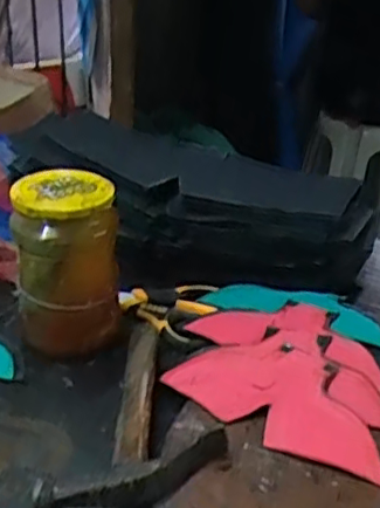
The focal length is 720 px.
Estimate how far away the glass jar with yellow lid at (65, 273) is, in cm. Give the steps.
Edge pixels: (62, 168), (69, 356)
True span ≈ 14.6 cm
Span in pixels = √((69 − 62)² + (356 − 168)²) = 188 px
Distance from the camera = focal length × true span ÷ span in pixels = 720 × 14.6 ÷ 188 = 55.9 cm
